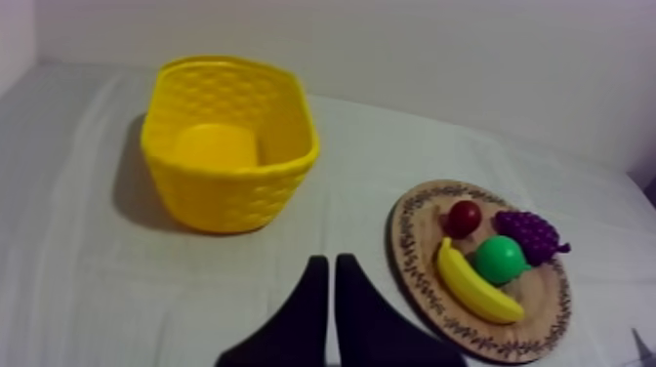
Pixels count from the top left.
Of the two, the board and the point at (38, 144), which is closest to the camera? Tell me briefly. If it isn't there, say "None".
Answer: The point at (38, 144), by the look of it.
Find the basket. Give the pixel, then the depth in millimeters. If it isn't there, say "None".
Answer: (230, 200), 375 mm
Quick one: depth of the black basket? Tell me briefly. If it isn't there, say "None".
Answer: None
